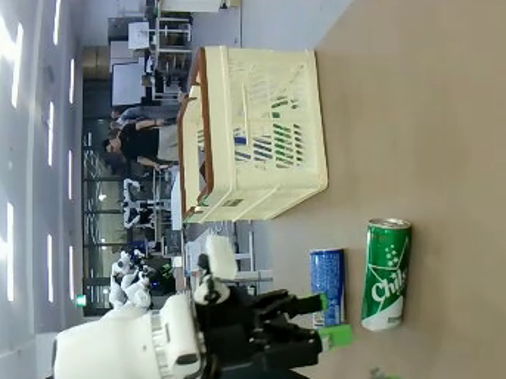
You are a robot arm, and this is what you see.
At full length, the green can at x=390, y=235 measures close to 5.4 inches.
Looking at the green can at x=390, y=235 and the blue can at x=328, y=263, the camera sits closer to the green can.
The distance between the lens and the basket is 33.4 inches.
